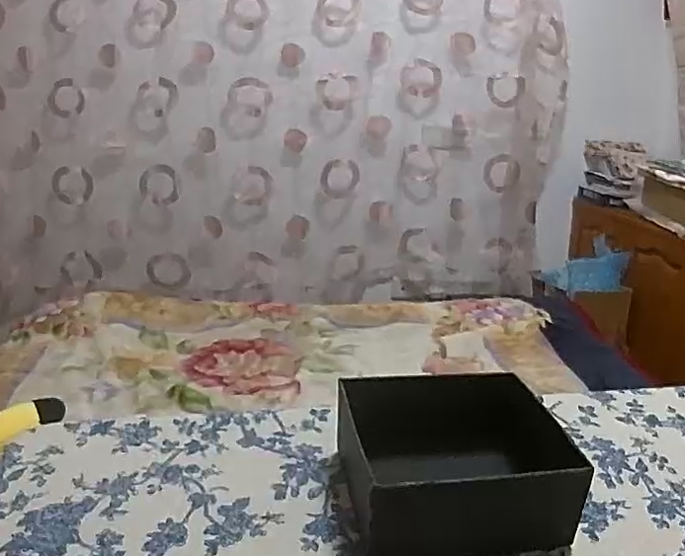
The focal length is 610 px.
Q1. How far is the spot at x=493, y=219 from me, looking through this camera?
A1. 7.6 ft

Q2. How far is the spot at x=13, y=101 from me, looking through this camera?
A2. 6.4 ft

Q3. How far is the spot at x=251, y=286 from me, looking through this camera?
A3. 7.5 ft

